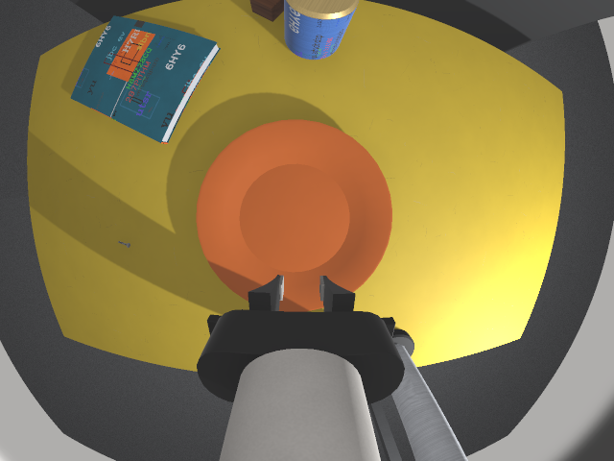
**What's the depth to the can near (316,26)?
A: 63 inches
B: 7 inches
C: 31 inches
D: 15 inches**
B

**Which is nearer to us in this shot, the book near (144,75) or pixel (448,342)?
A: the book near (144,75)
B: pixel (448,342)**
A

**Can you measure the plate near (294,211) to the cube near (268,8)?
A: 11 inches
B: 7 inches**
A

